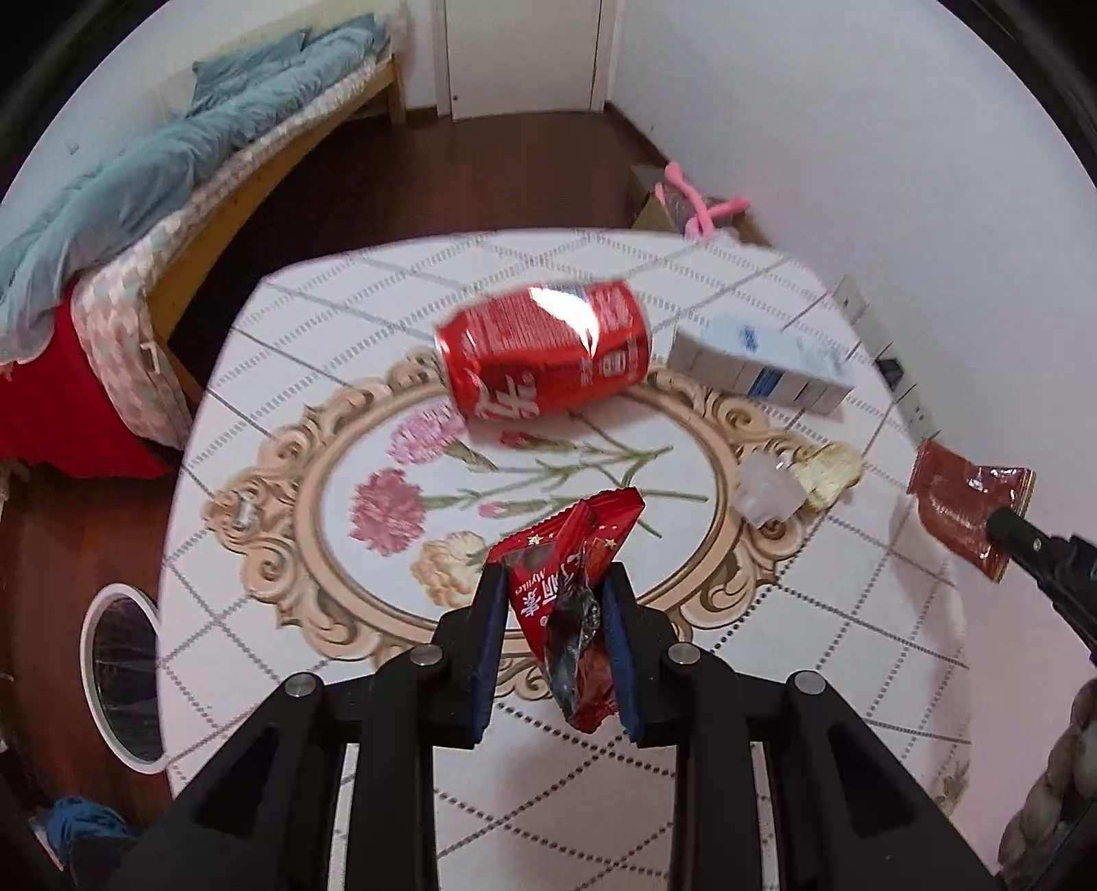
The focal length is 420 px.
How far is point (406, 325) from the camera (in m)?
0.271
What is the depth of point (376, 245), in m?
1.000
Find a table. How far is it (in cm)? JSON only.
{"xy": [288, 357], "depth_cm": 25.7}
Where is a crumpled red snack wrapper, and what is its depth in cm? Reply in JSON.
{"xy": [573, 590], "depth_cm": 10.3}
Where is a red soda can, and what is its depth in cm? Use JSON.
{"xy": [546, 350], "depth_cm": 19.8}
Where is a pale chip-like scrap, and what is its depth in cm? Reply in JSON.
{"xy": [829, 473], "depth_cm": 22.4}
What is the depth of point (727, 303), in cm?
30.0
